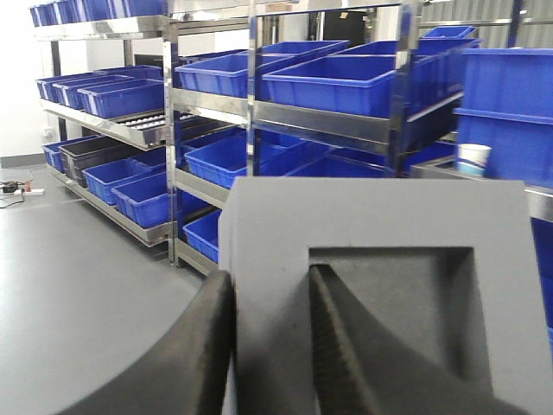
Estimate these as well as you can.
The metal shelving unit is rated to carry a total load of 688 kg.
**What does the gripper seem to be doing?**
Holding or grasping a gray object

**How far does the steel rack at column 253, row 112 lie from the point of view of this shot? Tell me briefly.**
Looks like 163.8 centimeters.

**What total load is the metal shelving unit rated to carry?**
688 kg

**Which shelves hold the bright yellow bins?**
None; the bright bins are blue

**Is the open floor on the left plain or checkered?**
Plain

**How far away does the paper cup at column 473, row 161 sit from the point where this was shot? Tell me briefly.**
107.7 centimeters, roughly.

